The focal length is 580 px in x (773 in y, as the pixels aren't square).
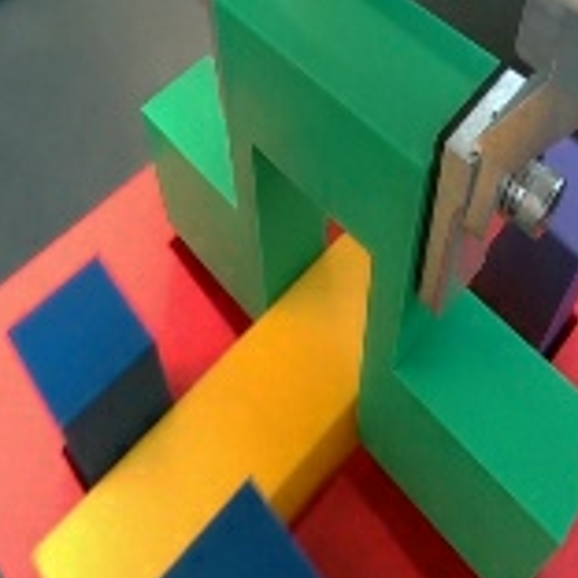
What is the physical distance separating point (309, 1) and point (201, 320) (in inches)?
4.68

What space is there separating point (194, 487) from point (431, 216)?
0.092 m

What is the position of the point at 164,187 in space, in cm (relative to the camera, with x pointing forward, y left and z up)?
(21.2, 4.5, 2.8)

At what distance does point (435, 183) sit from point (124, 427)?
0.349 ft

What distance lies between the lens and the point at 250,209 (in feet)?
0.547

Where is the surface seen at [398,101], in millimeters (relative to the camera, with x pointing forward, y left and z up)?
(111, -21, 27)

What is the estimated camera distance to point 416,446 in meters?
0.157

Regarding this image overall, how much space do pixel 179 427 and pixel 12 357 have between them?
8.4 centimetres

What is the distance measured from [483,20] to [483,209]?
30.7 cm

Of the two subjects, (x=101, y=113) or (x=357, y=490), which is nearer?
(x=357, y=490)

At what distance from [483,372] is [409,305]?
29mm

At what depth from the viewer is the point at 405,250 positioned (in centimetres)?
11.9

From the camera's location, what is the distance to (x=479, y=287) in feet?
0.689

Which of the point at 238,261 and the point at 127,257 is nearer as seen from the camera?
the point at 238,261

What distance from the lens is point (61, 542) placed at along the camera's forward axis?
0.159 meters

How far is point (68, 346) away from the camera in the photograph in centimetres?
15.7

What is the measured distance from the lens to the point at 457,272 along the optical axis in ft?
0.404

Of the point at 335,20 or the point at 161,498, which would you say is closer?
the point at 335,20

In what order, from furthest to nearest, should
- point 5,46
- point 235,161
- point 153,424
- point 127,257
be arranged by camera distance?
point 5,46
point 127,257
point 153,424
point 235,161

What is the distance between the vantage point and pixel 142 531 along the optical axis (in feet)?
0.527

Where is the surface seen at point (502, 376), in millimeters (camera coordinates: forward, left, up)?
(145, -54, -17)

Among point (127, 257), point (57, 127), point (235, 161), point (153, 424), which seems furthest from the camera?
point (57, 127)

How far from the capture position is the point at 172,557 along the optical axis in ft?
0.516
